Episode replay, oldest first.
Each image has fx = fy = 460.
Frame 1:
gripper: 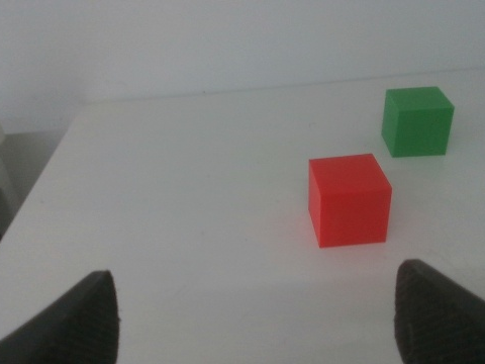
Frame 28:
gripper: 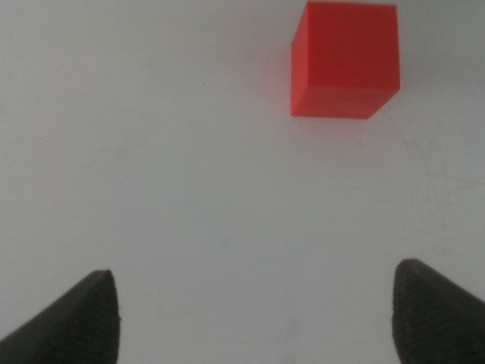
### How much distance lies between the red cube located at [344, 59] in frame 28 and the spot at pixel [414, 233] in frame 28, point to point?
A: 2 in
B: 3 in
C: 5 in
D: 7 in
C

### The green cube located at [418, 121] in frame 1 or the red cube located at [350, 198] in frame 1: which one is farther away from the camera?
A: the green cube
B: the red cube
A

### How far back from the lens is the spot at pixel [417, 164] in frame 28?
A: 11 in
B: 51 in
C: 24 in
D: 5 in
A

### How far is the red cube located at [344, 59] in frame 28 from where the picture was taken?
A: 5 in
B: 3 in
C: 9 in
C

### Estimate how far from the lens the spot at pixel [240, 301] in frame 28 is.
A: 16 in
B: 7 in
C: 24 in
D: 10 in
D

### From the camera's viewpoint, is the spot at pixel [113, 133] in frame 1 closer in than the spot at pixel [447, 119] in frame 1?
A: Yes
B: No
B

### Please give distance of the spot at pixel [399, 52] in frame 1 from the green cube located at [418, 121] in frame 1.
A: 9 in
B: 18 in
A

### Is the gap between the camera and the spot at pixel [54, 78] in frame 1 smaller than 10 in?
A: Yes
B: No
B

